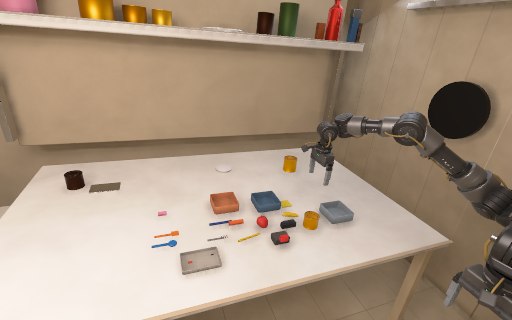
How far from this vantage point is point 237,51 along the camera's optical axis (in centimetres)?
205.1

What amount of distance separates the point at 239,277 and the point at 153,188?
0.790 metres

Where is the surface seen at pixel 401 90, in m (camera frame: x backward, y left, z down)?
(-2.119, -1.162, -0.555)

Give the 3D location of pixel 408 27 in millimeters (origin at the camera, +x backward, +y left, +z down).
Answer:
(-2020, -1161, -1009)

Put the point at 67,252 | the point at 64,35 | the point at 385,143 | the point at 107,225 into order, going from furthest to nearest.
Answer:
the point at 385,143 > the point at 64,35 > the point at 107,225 > the point at 67,252

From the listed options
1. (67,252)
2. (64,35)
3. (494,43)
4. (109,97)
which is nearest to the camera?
(67,252)

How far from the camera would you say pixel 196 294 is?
91.8 centimetres

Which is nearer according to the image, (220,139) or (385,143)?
(385,143)

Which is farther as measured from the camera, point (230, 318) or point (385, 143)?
point (385, 143)

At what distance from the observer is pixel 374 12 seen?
231.3cm

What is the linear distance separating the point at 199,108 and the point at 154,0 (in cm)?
77.4

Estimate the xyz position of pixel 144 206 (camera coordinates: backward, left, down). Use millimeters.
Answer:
(-1355, 570, 238)

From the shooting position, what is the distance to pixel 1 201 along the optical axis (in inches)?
84.63

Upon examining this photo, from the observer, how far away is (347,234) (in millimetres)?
1272

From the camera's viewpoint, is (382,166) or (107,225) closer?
(107,225)

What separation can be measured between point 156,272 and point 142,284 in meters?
0.063

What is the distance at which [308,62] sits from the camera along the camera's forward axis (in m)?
2.288

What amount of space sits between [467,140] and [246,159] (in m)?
1.455

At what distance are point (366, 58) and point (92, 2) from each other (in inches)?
84.77

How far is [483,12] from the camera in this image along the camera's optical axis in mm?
1560

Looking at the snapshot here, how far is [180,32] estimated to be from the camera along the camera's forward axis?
1.666 metres

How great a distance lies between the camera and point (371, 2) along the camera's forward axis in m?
2.336

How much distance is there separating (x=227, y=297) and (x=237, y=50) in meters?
1.739
